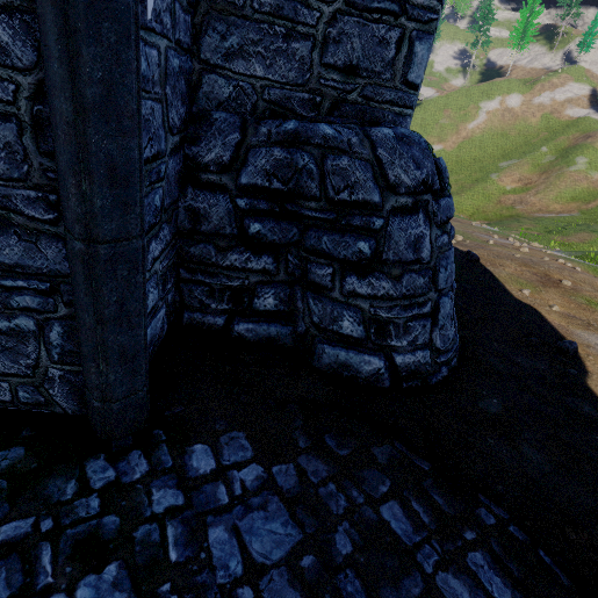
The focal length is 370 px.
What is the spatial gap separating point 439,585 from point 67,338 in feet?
10.9

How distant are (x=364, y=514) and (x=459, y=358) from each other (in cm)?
298

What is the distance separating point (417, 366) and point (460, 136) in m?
70.4

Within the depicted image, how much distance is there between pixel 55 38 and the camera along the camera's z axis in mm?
1837

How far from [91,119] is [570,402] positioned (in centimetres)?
587

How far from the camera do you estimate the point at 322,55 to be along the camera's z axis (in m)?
4.11

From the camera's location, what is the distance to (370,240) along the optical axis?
159 inches

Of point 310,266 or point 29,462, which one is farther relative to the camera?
point 310,266

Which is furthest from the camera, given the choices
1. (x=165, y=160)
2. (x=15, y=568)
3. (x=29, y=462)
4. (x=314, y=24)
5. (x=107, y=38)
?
(x=314, y=24)

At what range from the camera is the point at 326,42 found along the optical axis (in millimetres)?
4056

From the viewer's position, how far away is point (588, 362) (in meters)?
5.81

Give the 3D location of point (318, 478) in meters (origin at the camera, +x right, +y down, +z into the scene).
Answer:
(0.17, 1.57, 3.26)

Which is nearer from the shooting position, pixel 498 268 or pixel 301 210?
pixel 301 210

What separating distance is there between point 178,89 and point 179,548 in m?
4.02

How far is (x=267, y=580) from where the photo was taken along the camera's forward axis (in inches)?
99.4

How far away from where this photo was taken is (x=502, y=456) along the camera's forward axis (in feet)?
12.5

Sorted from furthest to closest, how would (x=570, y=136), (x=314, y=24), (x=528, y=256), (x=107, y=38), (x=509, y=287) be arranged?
(x=570, y=136) → (x=528, y=256) → (x=509, y=287) → (x=314, y=24) → (x=107, y=38)

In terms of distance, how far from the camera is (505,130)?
6335 cm

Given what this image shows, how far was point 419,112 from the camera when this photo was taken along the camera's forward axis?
66.5m

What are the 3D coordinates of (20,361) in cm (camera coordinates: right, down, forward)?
(-227, 51, 304)

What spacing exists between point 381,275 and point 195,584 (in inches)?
124

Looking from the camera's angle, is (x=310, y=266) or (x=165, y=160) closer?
(x=165, y=160)

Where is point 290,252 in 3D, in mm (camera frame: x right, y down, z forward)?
(-98, -566, 4488)
